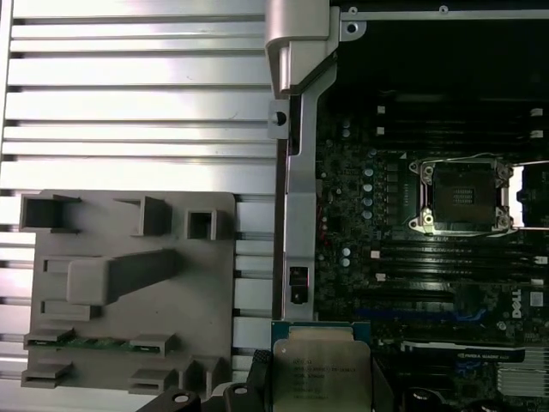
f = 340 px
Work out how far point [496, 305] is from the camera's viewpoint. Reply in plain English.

Point [496, 305] sits 12.3 inches from the camera.

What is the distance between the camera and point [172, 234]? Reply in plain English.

The distance from the camera to point [172, 234] is 13.8 inches.

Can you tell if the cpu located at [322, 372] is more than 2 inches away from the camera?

yes

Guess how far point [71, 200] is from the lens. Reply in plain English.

From where the picture was taken, point [71, 200] is about 13.9 inches away.

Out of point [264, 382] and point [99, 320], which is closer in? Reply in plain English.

Of point [264, 382] and point [99, 320], the lower depth value goes to point [264, 382].

